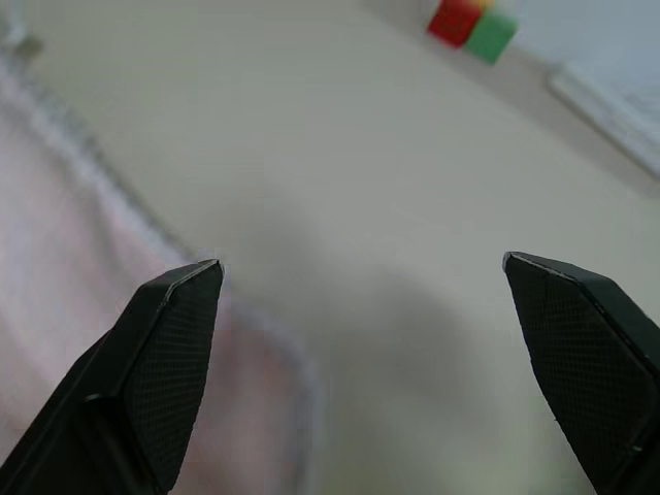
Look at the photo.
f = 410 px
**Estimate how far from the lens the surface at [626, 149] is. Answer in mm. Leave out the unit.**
413

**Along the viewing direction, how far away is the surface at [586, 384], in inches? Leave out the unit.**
2.8

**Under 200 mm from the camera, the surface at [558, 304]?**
Yes.

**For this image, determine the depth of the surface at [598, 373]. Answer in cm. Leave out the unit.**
6.7

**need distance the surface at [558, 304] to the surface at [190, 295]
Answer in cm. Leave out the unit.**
7.2

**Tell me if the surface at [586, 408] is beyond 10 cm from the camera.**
No.

